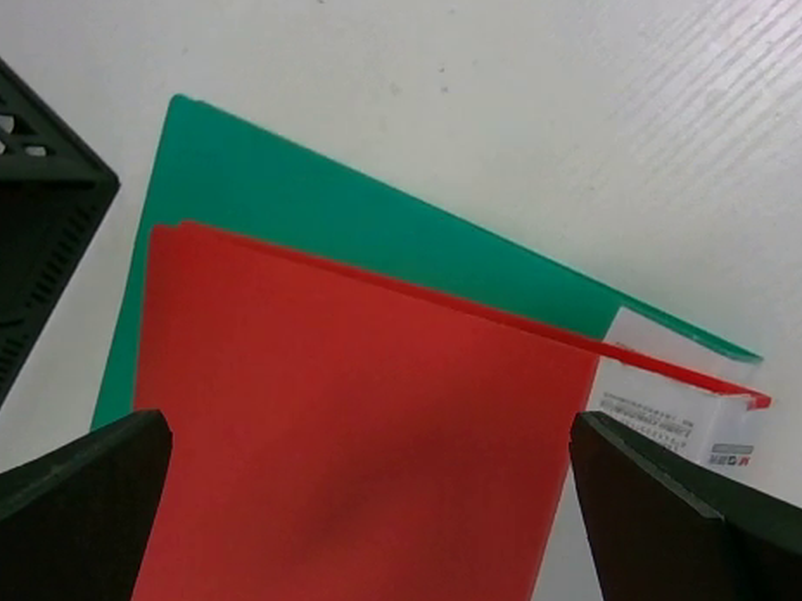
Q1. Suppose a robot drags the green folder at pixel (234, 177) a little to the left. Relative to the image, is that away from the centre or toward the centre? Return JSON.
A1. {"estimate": "away from the centre"}

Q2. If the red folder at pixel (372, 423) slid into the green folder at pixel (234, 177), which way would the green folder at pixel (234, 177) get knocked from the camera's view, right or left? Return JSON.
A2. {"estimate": "left"}

